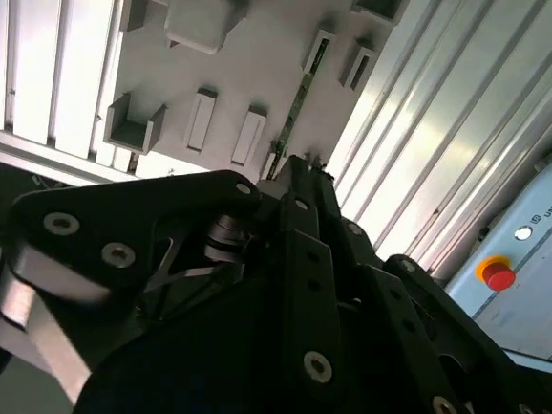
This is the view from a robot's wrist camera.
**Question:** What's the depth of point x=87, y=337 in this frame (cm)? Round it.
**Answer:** Roughly 7 centimeters from the viewpoint.

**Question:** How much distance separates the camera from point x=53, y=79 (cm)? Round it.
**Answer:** Around 34 centimeters.

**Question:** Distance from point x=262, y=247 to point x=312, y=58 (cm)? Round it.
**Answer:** About 23 centimeters apart.

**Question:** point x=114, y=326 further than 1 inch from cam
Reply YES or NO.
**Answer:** YES

